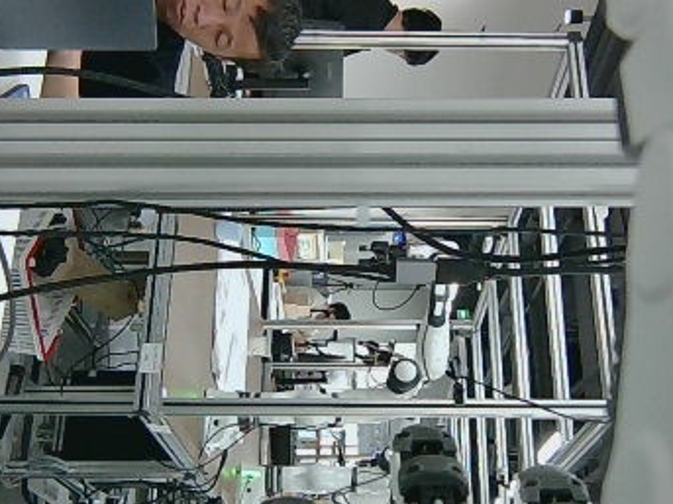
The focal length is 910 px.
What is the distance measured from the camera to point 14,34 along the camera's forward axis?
1272 millimetres

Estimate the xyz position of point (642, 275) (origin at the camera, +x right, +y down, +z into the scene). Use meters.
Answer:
(0.032, 0.002, 0.095)

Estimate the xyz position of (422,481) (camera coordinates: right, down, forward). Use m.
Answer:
(0.022, 0.059, 0.230)

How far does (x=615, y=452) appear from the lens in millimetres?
93

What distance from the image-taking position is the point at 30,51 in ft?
4.51

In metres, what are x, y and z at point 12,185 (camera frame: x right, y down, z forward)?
(-0.186, -0.038, 0.529)

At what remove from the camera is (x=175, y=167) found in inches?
20.94

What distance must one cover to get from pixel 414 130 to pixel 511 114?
5.7cm

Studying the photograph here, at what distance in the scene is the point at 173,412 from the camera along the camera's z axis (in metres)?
2.33

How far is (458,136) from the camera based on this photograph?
1.745 ft

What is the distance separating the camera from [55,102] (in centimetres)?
54.4

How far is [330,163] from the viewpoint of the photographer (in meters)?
0.53

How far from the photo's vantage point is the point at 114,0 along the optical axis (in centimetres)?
124.2
